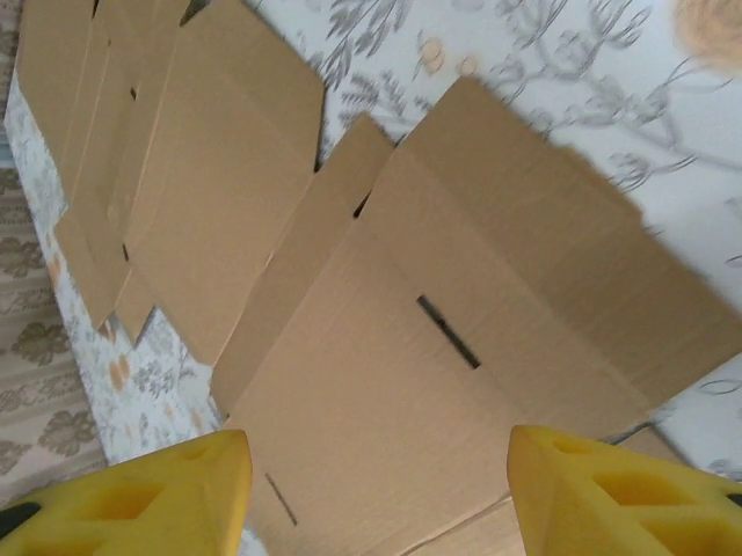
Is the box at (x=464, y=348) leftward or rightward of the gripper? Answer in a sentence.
Compared with the jaws, the box at (x=464, y=348) is off to the right.
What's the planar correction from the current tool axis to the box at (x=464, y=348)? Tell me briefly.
Move 4.0 cm right and 4.3 cm down.
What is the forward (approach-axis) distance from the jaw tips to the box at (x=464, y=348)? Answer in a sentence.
Projected onto the approach axis, the distance from the fingertips to the box at (x=464, y=348) comes to 10.1 cm.
